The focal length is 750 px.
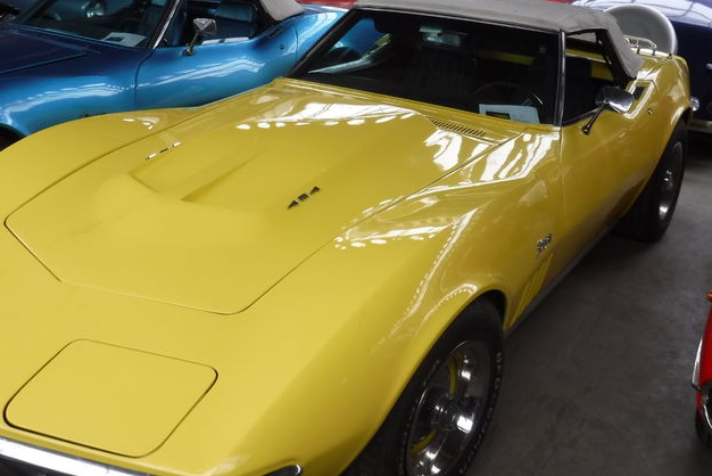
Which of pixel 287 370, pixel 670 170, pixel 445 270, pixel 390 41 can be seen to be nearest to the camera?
pixel 287 370

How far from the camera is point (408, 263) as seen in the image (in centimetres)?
193

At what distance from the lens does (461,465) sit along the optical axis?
2.27 meters

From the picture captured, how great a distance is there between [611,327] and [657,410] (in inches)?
23.0

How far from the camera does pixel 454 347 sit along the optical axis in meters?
2.01

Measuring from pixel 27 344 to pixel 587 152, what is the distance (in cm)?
207

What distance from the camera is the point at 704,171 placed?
17.8 ft

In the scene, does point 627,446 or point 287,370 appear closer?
point 287,370

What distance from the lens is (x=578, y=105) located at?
3073mm

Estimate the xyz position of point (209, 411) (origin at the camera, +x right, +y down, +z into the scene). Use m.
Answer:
(-0.30, 0.36, 1.57)

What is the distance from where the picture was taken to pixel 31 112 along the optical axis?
3.59 metres

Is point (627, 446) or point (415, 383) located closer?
point (415, 383)

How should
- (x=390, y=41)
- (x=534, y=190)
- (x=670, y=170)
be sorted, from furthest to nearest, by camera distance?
(x=670, y=170) > (x=390, y=41) > (x=534, y=190)

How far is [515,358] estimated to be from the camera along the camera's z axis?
3.04 meters

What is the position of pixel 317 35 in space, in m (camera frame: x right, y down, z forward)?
(-0.26, -1.37, 5.08)

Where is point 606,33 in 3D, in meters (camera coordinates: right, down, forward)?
(1.09, -0.89, 3.31)

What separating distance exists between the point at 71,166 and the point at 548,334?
2.03m

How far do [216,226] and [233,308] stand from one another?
14.3 inches

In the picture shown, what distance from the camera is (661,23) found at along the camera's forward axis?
4.84 metres

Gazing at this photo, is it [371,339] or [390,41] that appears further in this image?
[390,41]

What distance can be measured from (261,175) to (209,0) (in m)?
3.00

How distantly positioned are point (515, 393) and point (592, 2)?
13.6 ft

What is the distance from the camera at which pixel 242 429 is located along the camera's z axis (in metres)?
1.55
